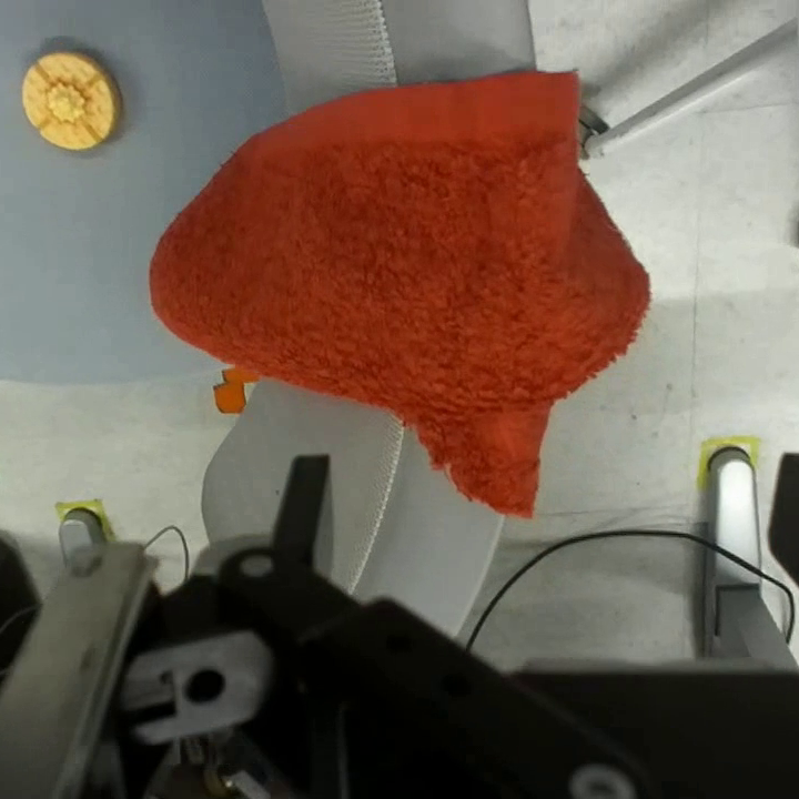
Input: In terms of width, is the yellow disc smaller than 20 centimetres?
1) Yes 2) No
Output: 1)
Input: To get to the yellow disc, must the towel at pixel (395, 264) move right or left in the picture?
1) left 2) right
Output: 1)
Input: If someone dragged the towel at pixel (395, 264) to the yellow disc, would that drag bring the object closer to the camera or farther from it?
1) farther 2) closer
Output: 1)
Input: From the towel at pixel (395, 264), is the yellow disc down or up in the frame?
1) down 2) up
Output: 2)
